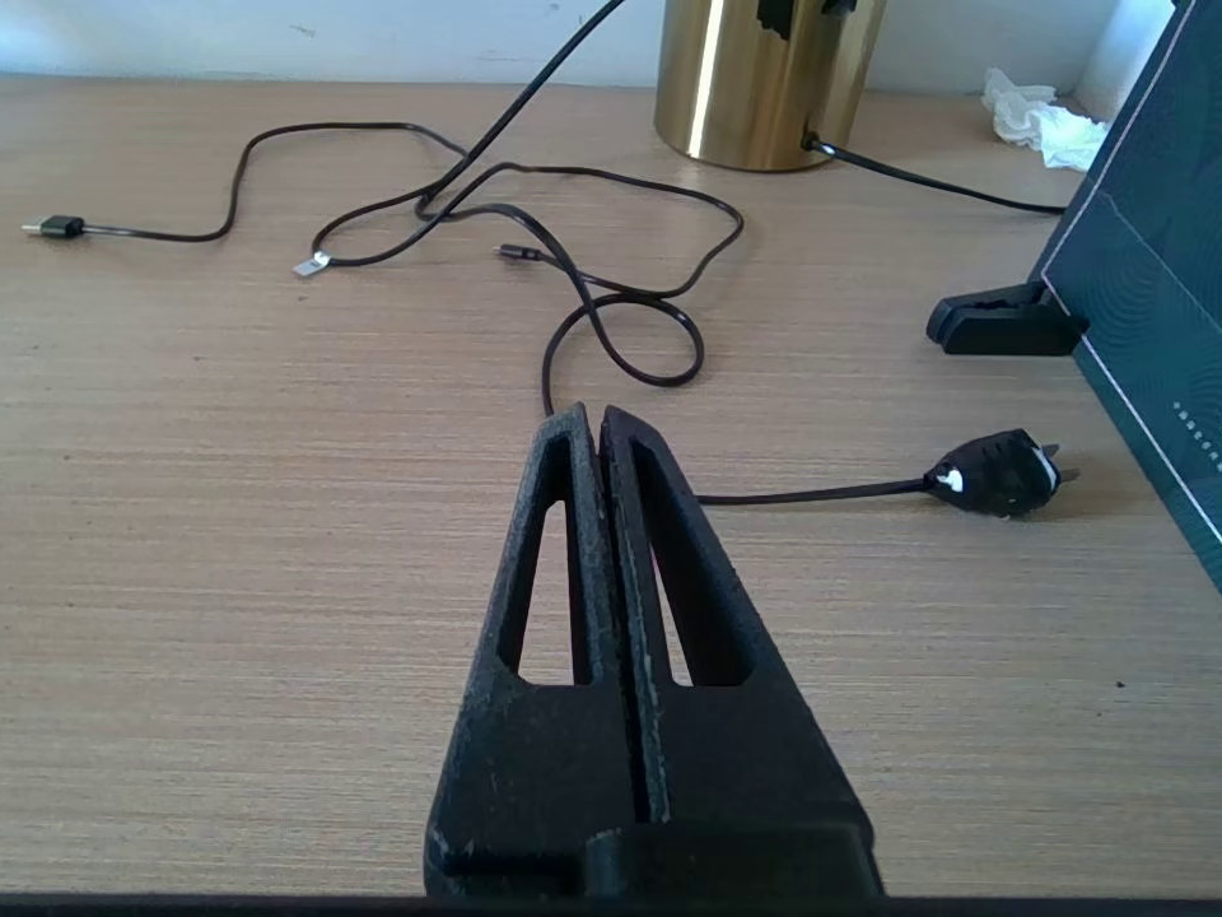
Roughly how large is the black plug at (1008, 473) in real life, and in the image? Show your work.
Real span ≈ 4.4 cm
Endpoints: (938, 497), (1051, 459)
Span in the image = √((1051 - 938)² + (497 - 459)²) = 119 px
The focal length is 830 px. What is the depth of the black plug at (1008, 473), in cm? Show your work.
Depth = focal length · real span / span in the image = 830 · 4.4 / 119 = 30.7 cm
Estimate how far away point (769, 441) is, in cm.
34.2
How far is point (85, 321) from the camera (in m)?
0.391
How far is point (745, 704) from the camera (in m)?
0.077
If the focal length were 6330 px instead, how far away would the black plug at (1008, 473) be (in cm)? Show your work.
Depth = focal length · real span / span in the image = 6330 · 4.4 / 119 = 234.1 cm
